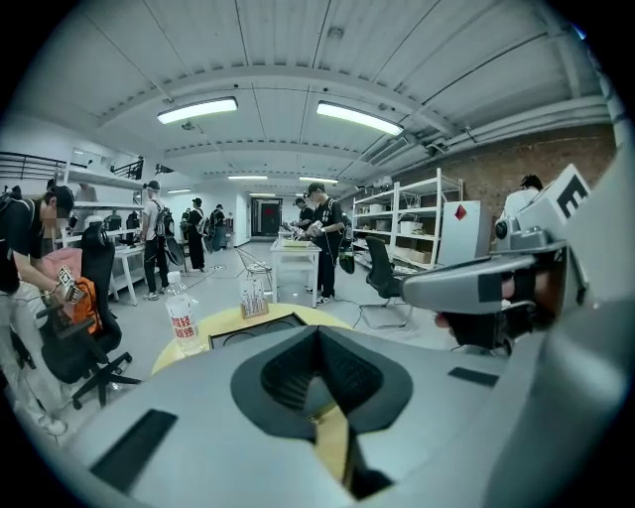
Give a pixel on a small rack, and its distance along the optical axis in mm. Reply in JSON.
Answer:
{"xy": [253, 297], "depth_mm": 522}

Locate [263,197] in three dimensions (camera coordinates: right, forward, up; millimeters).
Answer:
(-1909, 5030, 2003)

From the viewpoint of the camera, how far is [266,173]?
468.7 cm

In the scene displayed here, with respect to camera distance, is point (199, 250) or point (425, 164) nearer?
point (425, 164)

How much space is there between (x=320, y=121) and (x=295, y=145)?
0.985 meters

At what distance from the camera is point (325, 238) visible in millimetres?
1950

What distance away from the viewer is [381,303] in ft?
6.848

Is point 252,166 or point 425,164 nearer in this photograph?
point 425,164

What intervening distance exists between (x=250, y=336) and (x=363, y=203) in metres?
4.757

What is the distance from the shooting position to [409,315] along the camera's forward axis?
1498 mm

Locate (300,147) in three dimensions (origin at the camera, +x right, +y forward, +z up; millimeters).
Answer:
(-369, 2930, 2382)

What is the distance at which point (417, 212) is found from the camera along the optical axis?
225.4cm

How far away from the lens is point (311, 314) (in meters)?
0.570

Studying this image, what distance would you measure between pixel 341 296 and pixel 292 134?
3205 millimetres

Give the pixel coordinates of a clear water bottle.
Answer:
(184, 321)

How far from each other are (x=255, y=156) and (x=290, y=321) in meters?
4.398

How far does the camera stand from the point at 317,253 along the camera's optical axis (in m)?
1.760

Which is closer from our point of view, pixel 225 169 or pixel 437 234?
pixel 437 234

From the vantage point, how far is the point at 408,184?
9.749 ft
